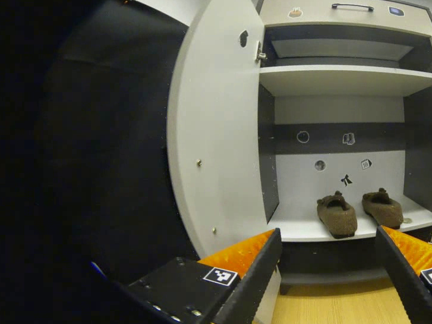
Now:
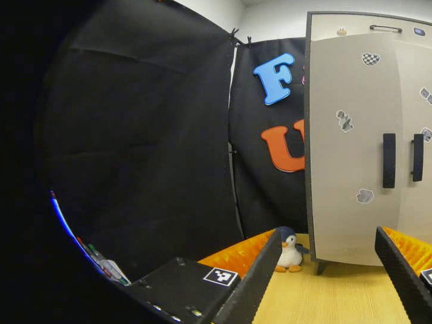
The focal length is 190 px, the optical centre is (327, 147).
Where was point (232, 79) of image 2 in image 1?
hidden
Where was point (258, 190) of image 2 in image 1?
hidden
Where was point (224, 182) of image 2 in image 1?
hidden
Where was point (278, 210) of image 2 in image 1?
hidden
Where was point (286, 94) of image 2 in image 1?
hidden
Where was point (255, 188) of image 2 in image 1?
hidden
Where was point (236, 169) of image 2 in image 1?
hidden
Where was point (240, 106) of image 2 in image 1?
hidden
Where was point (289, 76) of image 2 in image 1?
hidden
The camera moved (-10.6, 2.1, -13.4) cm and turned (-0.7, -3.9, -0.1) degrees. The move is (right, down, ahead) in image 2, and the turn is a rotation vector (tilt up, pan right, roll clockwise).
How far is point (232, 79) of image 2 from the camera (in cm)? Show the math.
Same point in image 1: hidden, so can't triangulate
Depth by eye ≈ 107.9 cm
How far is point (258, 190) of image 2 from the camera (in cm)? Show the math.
Same point in image 1: hidden, so can't triangulate
Depth by eye ≈ 112.1 cm
